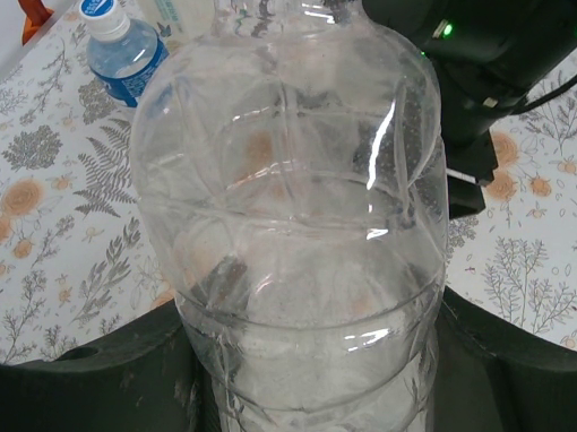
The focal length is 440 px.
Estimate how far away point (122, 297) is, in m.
0.400
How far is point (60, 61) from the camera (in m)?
0.525
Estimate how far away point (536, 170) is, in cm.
43.2
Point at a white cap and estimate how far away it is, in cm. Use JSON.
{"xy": [103, 14], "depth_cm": 32.8}
